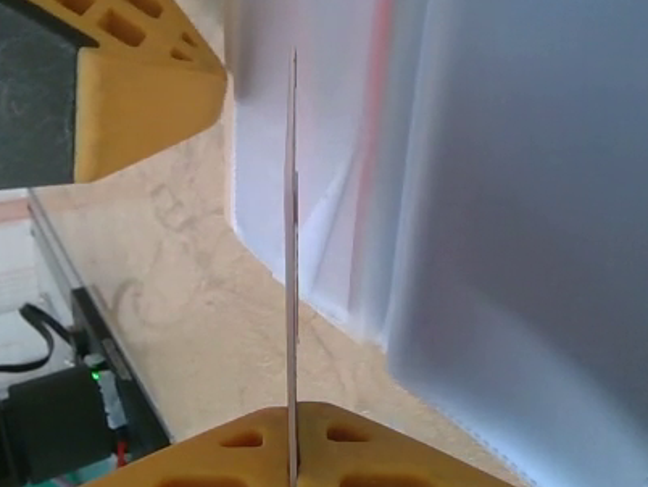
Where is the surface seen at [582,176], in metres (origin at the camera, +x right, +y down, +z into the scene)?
(0.040, -0.010, 0.098)

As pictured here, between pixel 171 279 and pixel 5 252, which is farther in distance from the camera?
pixel 5 252

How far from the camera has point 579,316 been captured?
10.5cm

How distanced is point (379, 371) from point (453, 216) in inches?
2.07

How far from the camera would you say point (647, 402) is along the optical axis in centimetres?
9.7

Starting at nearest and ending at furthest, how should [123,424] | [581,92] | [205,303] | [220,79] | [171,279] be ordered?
1. [581,92]
2. [220,79]
3. [205,303]
4. [171,279]
5. [123,424]

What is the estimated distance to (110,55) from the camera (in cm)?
12.7

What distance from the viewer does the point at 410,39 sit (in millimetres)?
123

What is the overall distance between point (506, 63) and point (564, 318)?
4.3 centimetres

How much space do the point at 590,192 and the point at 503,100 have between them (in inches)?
0.84

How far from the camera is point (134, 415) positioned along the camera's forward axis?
1.221 ft

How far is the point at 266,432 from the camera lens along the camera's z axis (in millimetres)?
84

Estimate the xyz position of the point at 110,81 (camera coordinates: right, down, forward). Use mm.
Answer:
(-45, -34, 129)

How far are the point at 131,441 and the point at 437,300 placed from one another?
0.311m

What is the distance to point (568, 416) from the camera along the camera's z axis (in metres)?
0.110

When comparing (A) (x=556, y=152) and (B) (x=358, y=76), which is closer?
(A) (x=556, y=152)

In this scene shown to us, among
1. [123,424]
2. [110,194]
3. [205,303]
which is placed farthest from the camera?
[123,424]

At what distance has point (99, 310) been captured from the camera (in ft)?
1.454

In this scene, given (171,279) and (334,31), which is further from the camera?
(171,279)

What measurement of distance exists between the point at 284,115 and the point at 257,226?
3.6cm

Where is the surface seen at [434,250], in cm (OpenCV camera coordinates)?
(2.2, 0.1, 13.1)

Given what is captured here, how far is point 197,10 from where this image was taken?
20.4 cm

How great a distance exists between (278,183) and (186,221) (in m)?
0.101
